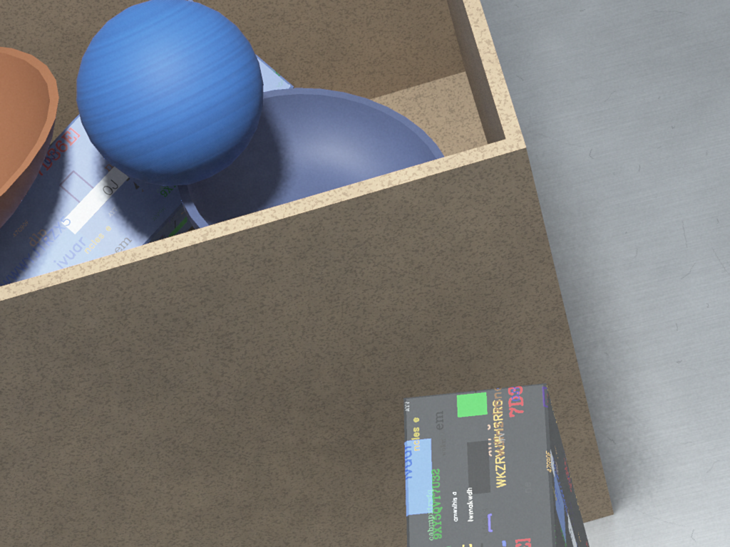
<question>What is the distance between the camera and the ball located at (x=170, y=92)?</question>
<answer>732 millimeters</answer>
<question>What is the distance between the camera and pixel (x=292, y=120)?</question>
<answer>812 millimeters</answer>
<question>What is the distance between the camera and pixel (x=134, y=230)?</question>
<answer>800 millimeters</answer>
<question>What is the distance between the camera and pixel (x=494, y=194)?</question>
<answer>676 millimeters</answer>
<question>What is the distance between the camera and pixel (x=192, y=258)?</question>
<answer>670 millimeters</answer>
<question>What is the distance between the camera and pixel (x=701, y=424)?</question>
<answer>856 millimeters</answer>
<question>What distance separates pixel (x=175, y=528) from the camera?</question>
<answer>788 millimeters</answer>
